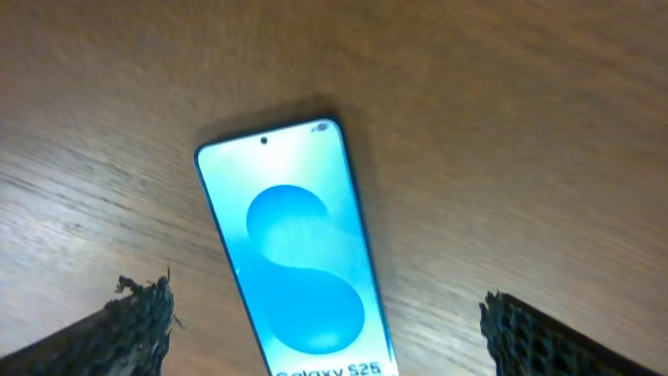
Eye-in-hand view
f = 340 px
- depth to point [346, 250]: 18.0 cm
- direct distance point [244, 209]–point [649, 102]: 20.5 cm
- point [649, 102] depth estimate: 16.0 cm
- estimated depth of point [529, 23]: 15.5 cm
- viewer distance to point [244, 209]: 17.8 cm
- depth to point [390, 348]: 19.7 cm
